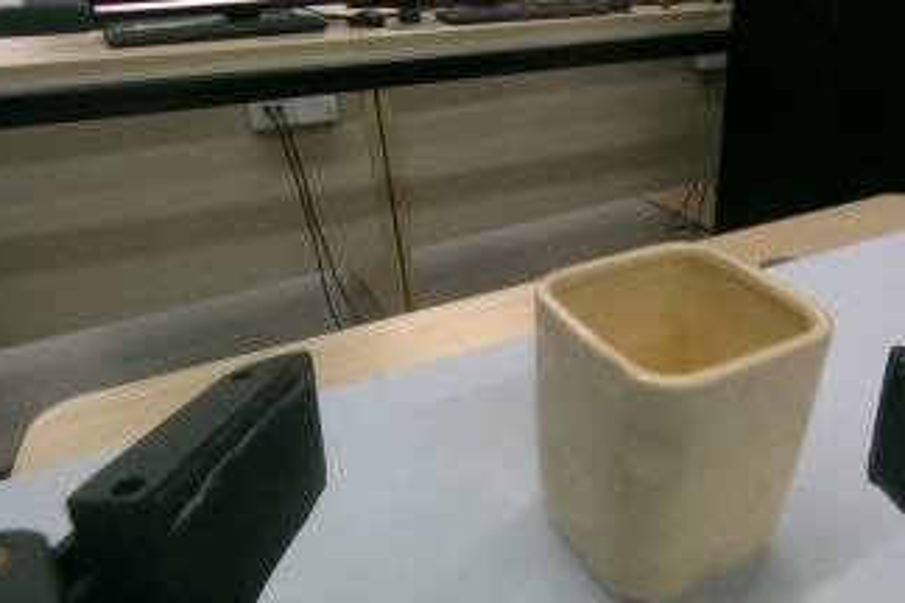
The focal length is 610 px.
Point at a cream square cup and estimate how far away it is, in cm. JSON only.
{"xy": [682, 344], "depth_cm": 26.4}
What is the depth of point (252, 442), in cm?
7.3
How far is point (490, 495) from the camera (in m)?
0.278
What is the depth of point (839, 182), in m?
1.381
